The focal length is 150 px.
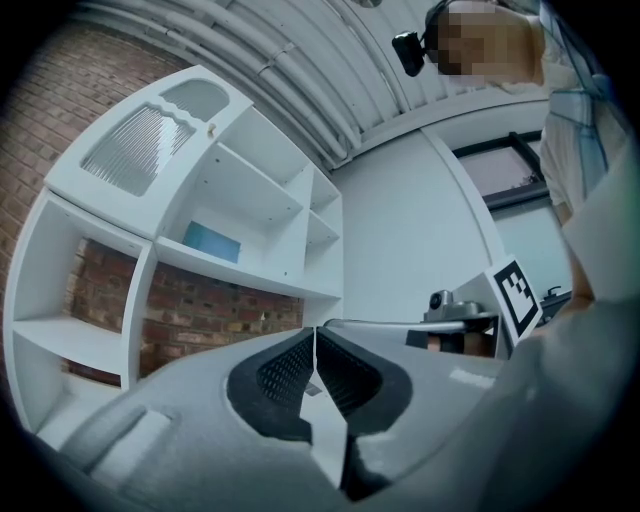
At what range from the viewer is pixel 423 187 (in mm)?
903

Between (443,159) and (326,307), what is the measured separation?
1.354 meters

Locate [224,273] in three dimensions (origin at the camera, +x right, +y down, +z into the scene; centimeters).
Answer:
(-26.4, 5.9, 39.1)

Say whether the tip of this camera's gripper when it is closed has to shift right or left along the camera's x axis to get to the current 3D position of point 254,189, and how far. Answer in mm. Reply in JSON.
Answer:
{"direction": "left", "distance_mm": 235}

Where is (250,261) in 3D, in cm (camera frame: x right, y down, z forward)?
(-28.5, 3.6, 61.7)

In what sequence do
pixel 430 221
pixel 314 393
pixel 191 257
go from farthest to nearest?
1. pixel 430 221
2. pixel 314 393
3. pixel 191 257

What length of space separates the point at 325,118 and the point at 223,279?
151.1cm

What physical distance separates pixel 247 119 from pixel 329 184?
53.8cm

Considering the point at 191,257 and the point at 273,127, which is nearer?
the point at 191,257

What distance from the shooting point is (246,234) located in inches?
24.62

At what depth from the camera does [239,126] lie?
20.16 inches

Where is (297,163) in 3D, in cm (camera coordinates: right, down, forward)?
(-10.1, -47.1, 71.9)

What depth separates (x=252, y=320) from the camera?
621 millimetres

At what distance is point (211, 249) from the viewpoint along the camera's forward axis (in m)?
0.471

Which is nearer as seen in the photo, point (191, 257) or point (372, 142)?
point (191, 257)

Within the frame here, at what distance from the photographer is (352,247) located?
44.14 inches

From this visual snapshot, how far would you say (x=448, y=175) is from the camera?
0.796m

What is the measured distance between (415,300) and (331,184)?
0.825 m

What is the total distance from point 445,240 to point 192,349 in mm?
1317

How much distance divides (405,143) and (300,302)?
164.9 centimetres

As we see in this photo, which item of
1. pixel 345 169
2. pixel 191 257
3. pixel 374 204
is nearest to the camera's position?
pixel 191 257

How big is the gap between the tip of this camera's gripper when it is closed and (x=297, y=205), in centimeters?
54.0

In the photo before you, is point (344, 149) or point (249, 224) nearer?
point (249, 224)

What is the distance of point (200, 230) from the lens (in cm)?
45.1

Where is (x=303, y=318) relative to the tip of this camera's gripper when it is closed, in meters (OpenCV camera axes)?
(-0.081, 0.303, 0.670)

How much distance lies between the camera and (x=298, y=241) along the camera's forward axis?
0.550m

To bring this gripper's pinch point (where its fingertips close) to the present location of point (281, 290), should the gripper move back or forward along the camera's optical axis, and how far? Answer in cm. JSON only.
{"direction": "forward", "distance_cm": 47.9}
